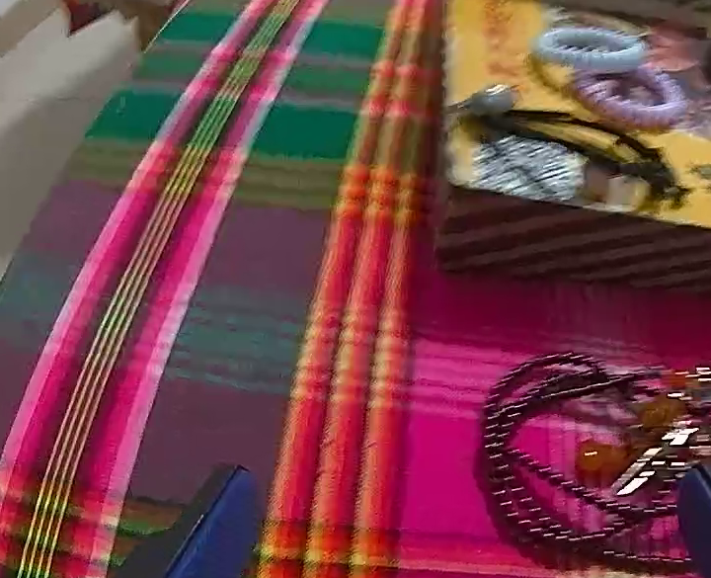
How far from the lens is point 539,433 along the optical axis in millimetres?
151

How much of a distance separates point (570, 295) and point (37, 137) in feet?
3.68

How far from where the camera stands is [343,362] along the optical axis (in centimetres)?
16.4

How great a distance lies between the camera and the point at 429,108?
23.9 cm

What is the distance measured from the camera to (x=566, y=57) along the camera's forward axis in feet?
0.80

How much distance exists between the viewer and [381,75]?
254 mm

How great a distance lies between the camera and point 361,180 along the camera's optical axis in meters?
0.21

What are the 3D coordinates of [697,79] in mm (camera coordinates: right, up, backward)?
(175, 113, -269)

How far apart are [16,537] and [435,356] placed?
0.12 m

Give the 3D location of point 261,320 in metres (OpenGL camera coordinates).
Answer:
(-0.027, -0.009, -0.172)

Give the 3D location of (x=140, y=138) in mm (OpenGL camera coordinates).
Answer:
(-85, 57, -222)

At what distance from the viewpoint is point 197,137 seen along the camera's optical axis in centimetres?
22.3

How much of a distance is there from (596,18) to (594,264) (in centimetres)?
20.8

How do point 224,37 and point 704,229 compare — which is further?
point 224,37

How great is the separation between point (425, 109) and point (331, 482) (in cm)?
15.7

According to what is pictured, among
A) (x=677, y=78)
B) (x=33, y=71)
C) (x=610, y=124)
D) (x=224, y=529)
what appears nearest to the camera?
(x=224, y=529)

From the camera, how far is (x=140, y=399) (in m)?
0.15

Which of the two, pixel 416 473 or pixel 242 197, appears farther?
pixel 242 197

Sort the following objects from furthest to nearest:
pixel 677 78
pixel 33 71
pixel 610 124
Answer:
pixel 33 71
pixel 677 78
pixel 610 124

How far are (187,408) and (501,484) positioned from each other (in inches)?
3.25

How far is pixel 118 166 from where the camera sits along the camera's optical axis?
0.21 meters

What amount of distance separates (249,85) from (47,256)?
4.40 inches

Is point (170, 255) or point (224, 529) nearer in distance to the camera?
point (224, 529)
